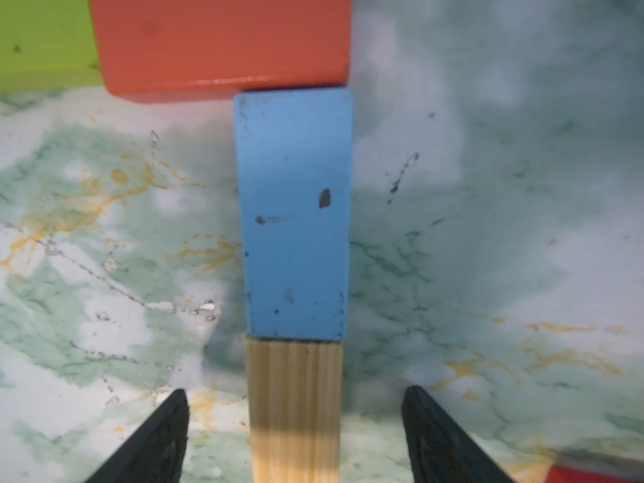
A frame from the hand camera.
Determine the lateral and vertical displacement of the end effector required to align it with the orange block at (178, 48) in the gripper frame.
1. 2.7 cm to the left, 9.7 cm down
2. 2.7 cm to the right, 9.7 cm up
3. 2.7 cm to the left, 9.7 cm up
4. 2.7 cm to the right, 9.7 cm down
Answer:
3
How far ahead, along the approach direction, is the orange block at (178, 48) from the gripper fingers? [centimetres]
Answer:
1.5 cm
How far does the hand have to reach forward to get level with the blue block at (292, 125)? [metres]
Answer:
0.009 m
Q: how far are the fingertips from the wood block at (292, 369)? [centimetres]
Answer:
2.0 cm
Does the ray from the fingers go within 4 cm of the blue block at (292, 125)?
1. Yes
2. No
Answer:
2
